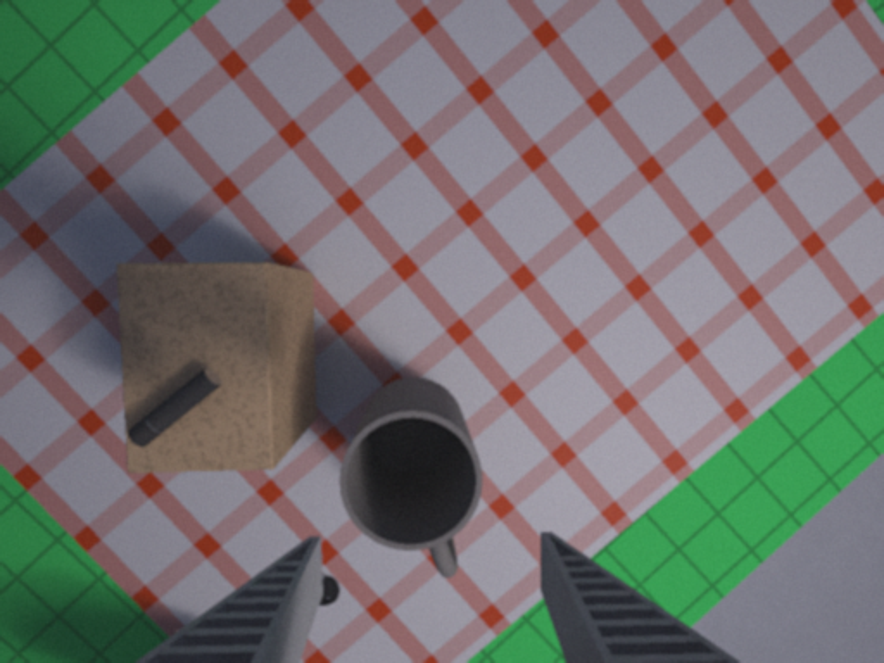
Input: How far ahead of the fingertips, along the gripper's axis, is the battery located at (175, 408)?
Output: 7.8 cm.
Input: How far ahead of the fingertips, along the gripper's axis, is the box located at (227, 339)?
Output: 8.9 cm.
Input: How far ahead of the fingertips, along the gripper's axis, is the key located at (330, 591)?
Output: 18.4 cm.
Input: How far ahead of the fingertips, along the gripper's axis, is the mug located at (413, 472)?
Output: 18.5 cm.
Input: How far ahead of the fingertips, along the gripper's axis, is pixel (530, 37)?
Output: 19.5 cm.
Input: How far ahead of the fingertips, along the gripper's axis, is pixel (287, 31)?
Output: 19.2 cm.
